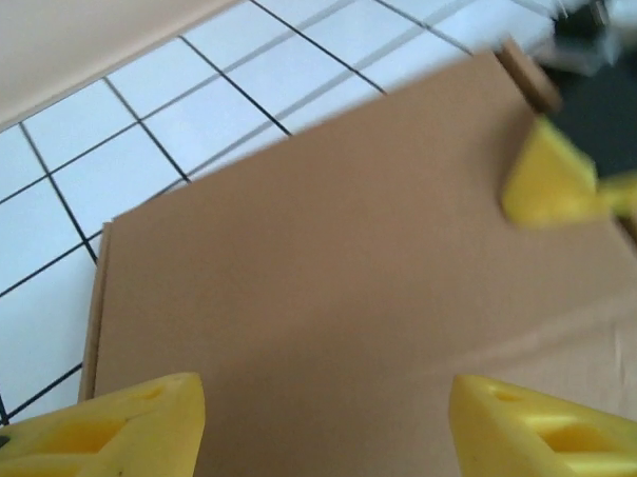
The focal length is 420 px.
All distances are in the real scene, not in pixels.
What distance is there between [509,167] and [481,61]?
0.074 meters

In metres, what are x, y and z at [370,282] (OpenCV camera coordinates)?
(0.024, 0.020, 0.193)

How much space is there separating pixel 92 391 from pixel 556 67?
0.993 feet

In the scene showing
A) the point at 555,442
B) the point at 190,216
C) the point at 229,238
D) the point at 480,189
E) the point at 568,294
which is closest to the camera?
the point at 555,442

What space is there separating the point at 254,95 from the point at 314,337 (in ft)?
1.006

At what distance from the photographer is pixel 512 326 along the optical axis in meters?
0.162

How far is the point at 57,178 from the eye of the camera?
1.294 ft

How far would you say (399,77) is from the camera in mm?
410

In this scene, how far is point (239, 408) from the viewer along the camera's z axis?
18.3 cm

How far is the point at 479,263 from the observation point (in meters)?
0.179

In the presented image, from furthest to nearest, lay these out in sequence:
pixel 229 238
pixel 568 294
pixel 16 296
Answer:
1. pixel 16 296
2. pixel 229 238
3. pixel 568 294

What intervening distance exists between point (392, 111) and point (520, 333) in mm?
141

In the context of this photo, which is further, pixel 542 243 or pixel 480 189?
pixel 480 189

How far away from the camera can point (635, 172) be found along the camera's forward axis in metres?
0.148

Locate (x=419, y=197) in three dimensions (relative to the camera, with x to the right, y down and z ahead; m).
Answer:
(0.050, -0.020, 0.206)

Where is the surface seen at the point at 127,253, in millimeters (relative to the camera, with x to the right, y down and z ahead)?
(-120, 9, 261)

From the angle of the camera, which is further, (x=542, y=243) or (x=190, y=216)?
(x=190, y=216)

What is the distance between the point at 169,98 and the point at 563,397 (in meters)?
0.428

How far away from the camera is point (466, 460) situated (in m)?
0.085

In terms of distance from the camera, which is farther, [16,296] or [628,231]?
[16,296]

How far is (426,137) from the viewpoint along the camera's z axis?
223 millimetres

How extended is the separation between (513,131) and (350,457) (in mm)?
166

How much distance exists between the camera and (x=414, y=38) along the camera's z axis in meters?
0.438
